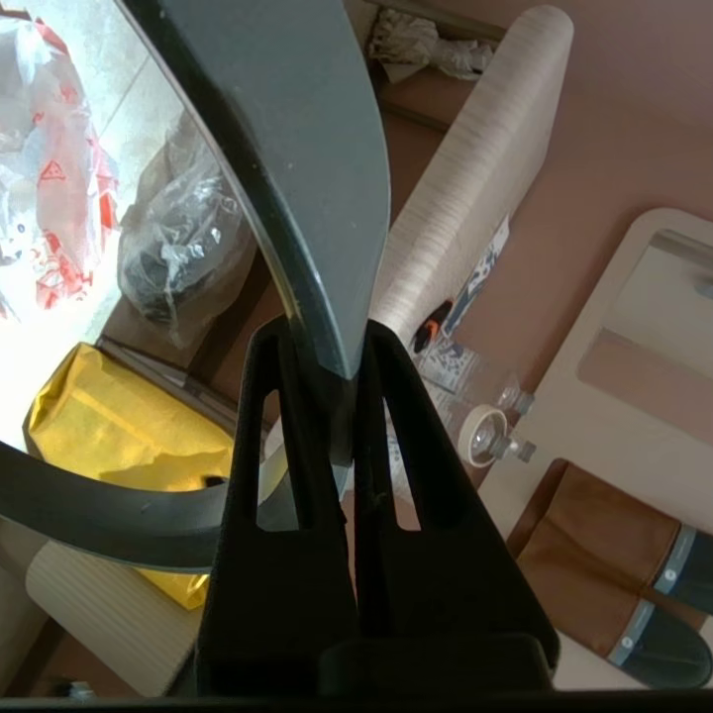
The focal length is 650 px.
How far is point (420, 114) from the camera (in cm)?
117.5
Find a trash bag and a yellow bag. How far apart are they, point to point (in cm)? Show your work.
Trash bag: pixel (185, 251), depth ≈ 82.0 cm
Yellow bag: pixel (111, 429), depth ≈ 84.9 cm
Gap across the image ≈ 25.0 cm
Depth gap = 84.9 - 82.0 = 2.9 cm
Distance = √(gap across the image² + depth gap²) = √(25.0² + 2.9²) = 25.2 cm
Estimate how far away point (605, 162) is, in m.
1.051
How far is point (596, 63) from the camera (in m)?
0.991
